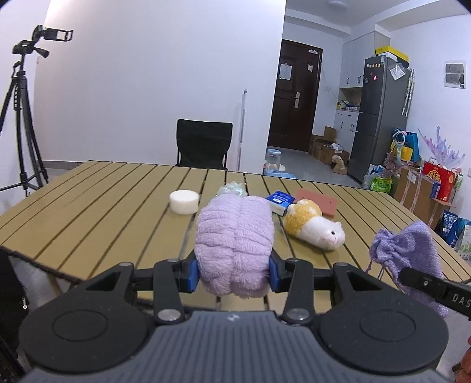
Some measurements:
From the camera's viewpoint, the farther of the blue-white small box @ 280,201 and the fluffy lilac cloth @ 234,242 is the blue-white small box.
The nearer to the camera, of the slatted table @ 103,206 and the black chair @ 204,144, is the slatted table.
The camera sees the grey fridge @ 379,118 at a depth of 219.2 centimeters.
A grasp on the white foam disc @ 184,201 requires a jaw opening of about 6.0 centimeters.
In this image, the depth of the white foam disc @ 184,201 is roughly 42.4 centimeters.
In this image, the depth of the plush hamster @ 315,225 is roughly 35.6 centimeters.
